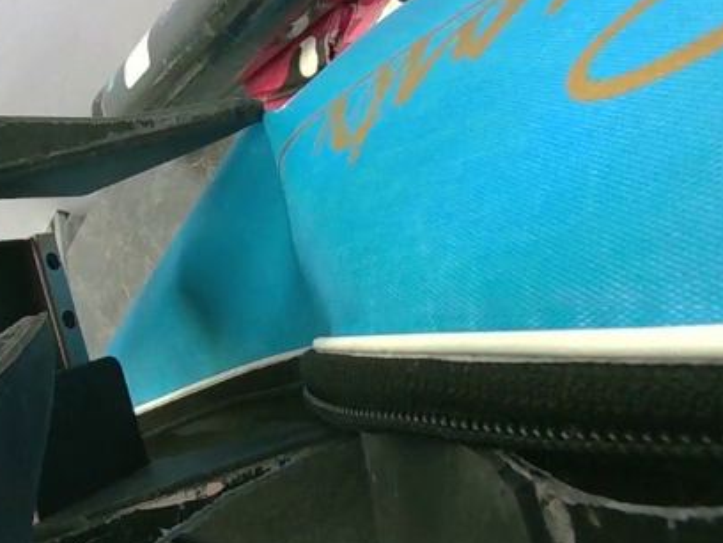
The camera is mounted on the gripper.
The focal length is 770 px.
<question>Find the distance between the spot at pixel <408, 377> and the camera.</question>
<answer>About 0.11 m.</answer>
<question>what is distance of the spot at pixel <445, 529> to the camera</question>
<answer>About 0.09 m.</answer>
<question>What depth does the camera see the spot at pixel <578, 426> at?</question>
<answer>About 0.09 m.</answer>
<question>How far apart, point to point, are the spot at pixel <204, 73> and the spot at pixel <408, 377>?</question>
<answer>About 0.39 m.</answer>
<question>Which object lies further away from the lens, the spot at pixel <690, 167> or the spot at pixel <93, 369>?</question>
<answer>The spot at pixel <93, 369>.</answer>
